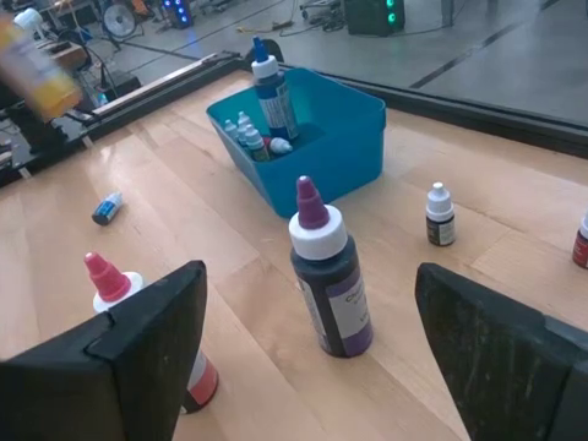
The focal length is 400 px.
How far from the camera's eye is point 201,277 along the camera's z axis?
3.57 inches

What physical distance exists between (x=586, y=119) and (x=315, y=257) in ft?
6.48

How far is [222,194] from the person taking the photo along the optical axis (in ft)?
1.39

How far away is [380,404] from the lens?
21.3 centimetres

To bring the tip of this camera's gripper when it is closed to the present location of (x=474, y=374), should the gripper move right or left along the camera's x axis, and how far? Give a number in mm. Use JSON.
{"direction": "right", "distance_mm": 30}

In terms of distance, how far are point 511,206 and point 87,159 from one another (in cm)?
58.9

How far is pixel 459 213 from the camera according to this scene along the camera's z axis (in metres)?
0.31

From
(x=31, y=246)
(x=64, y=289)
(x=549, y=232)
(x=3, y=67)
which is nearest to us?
(x=549, y=232)

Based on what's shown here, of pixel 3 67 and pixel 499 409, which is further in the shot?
pixel 3 67

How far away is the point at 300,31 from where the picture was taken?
384.5cm

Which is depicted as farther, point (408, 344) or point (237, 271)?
point (237, 271)

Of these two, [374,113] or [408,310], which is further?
[374,113]

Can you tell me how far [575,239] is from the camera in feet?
0.81

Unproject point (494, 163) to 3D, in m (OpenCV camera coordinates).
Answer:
(0.171, -0.049, 0.344)

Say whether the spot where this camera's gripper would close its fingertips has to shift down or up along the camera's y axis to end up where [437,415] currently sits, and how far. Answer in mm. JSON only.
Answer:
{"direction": "down", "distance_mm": 80}

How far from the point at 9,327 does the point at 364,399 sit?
0.32m

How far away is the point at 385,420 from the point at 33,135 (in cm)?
67.6

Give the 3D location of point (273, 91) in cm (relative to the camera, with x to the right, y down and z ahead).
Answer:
(-2.1, -13.3, 40.7)

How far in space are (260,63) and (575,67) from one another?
2.28 meters

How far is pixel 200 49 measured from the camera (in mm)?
3856

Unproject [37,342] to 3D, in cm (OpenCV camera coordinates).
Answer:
(-21.4, 10.1, 31.9)

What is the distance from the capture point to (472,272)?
264 millimetres

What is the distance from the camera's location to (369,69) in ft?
9.00

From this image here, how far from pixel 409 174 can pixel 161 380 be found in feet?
1.08

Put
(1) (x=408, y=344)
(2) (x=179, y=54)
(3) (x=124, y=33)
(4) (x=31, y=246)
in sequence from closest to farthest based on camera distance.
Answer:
(1) (x=408, y=344) → (4) (x=31, y=246) → (2) (x=179, y=54) → (3) (x=124, y=33)

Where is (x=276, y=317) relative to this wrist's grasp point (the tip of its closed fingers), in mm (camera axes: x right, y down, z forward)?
(-19, 49, 166)

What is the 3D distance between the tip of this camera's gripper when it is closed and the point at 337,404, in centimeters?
13.8
